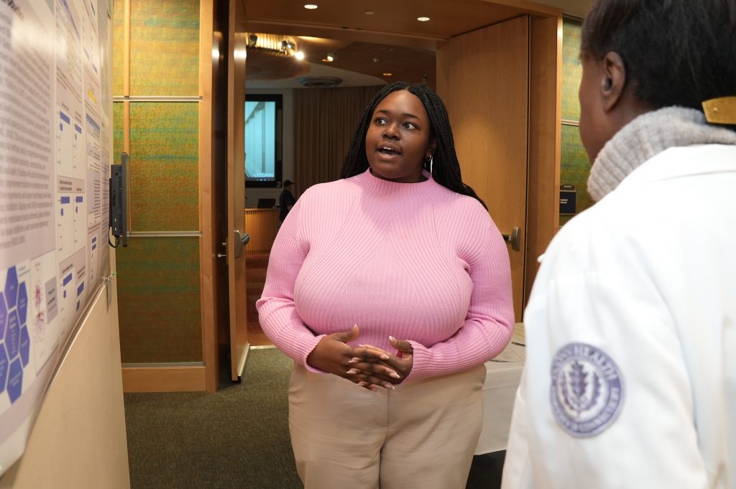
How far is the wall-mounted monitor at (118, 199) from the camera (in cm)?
184.3
